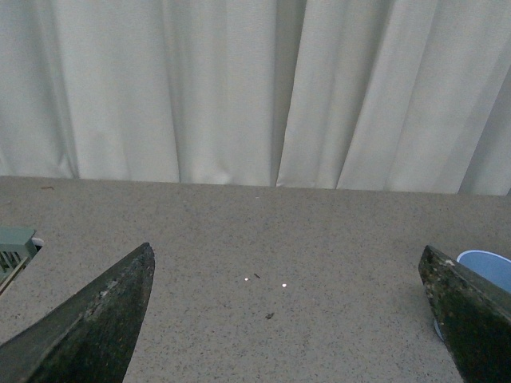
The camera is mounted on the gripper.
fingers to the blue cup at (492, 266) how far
0.384 metres
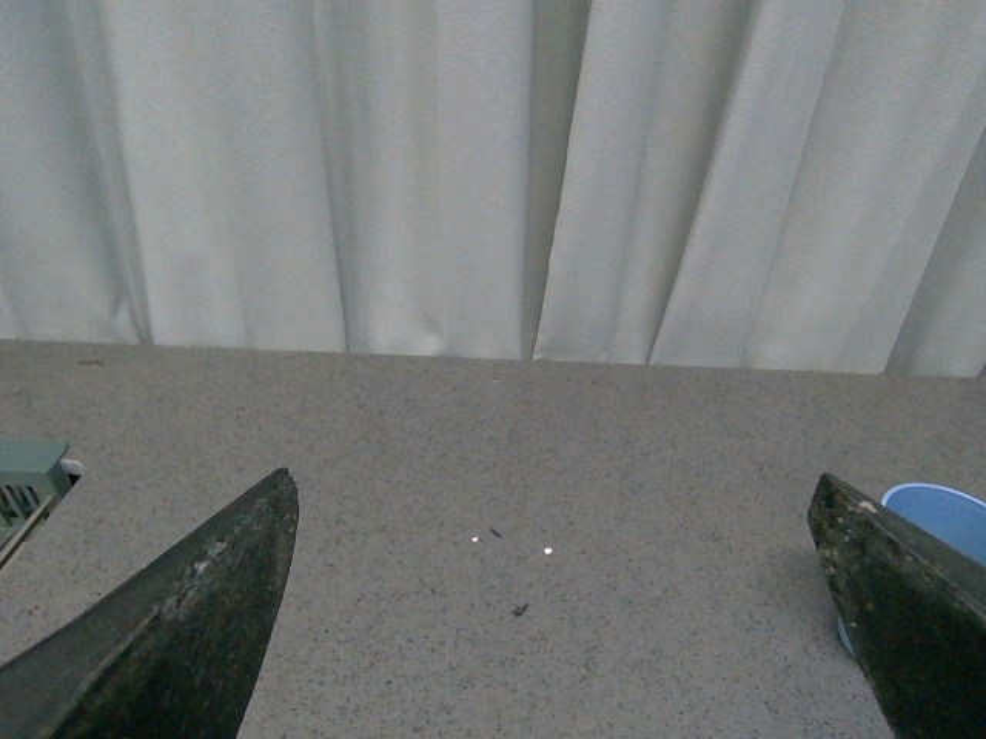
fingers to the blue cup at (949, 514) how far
0.382 metres
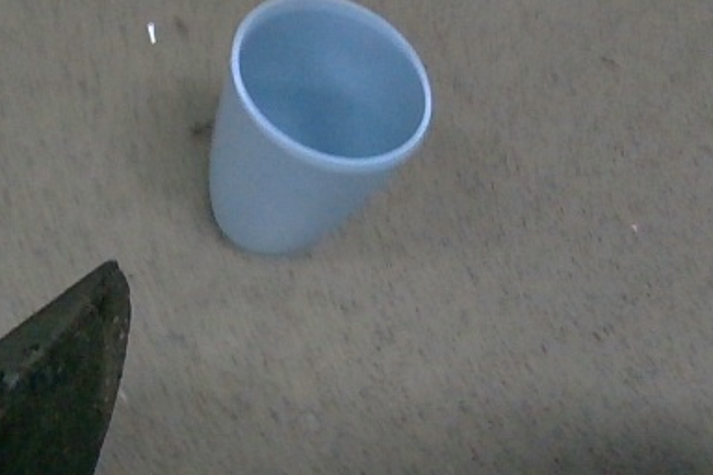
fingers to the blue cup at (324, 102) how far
0.239 metres
